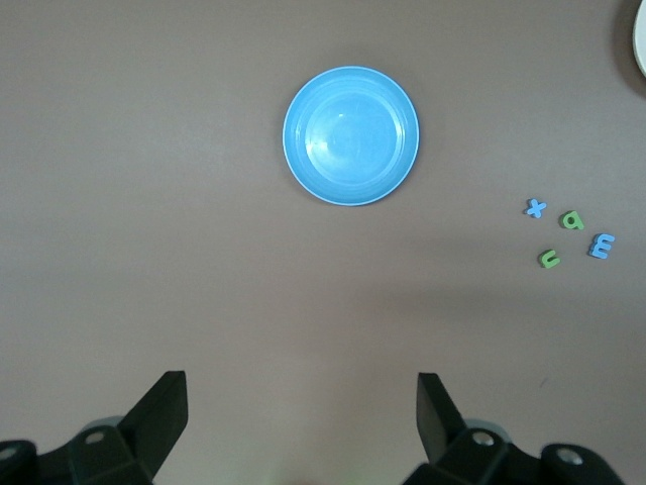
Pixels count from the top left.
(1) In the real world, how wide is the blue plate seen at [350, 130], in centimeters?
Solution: approx. 19.9 centimeters
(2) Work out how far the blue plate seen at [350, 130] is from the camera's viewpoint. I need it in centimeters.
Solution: approx. 59.1 centimeters
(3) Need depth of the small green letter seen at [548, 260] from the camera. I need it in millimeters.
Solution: approx. 608 millimeters
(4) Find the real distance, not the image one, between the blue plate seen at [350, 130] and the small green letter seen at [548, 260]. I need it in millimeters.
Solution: approx. 368 millimeters
